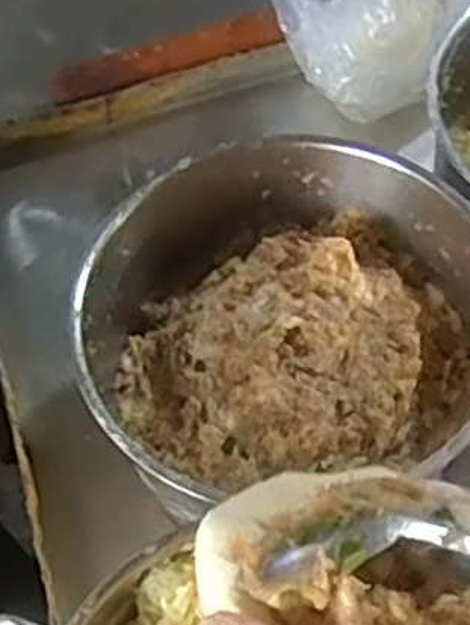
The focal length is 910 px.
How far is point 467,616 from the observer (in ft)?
0.961

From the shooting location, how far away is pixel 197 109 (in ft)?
2.213

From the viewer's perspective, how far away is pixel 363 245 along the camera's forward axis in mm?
538

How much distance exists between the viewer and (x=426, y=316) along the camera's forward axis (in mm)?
518

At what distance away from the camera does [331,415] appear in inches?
18.07

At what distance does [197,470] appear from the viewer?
491 mm

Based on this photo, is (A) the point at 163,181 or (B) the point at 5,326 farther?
(B) the point at 5,326

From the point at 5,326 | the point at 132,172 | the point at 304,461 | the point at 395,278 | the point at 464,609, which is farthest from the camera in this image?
the point at 132,172

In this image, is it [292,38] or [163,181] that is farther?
[292,38]

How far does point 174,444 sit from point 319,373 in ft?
0.300

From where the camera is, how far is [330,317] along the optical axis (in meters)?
0.478

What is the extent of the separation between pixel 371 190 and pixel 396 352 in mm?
94

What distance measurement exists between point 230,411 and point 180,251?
11.9 cm

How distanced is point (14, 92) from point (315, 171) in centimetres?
27.3

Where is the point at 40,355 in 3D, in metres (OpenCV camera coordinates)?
(-0.121, 0.027, 0.569)

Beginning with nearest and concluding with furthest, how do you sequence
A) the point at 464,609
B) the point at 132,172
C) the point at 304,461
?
the point at 464,609
the point at 304,461
the point at 132,172

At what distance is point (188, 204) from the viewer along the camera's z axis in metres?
0.515

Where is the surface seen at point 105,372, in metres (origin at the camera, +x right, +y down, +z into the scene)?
(-0.074, 0.034, 0.518)

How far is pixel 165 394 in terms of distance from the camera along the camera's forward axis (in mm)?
504

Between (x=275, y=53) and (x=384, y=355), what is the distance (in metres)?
0.275

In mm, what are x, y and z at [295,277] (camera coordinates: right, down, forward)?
(34, -20, 505)

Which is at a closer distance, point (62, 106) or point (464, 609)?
point (464, 609)

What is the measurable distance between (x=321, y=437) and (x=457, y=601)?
165 millimetres
